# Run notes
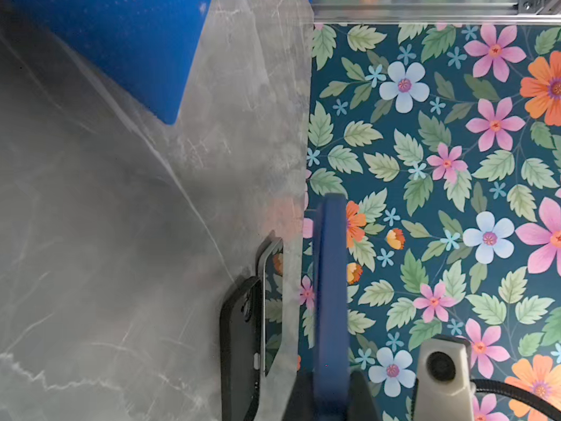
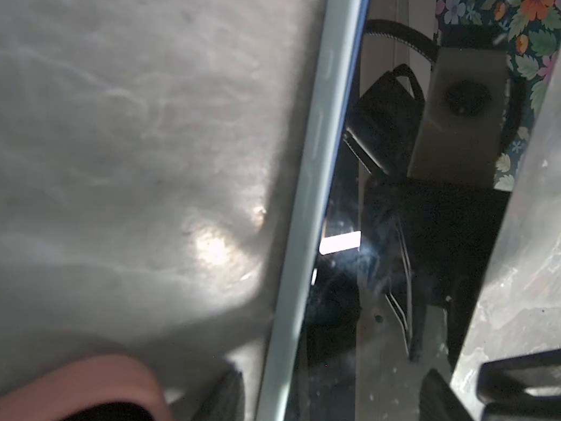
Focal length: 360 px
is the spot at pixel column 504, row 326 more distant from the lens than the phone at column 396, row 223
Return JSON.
{"answer": true}
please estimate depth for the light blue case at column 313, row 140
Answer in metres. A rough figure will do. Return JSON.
{"answer_m": 0.08}
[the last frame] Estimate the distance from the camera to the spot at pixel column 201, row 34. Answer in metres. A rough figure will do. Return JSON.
{"answer_m": 0.07}
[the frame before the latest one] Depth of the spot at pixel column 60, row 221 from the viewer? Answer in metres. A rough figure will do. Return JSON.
{"answer_m": 0.17}
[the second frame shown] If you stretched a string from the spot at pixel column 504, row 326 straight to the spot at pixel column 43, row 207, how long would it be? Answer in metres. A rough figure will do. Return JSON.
{"answer_m": 0.22}
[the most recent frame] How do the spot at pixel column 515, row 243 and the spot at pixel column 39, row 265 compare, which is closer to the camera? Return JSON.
{"answer": "spot at pixel column 39, row 265"}
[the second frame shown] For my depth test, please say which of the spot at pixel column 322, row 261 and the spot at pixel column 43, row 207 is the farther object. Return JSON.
{"answer": "spot at pixel column 322, row 261"}
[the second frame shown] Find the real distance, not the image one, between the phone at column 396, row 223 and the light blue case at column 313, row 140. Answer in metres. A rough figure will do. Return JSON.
{"answer_m": 0.03}
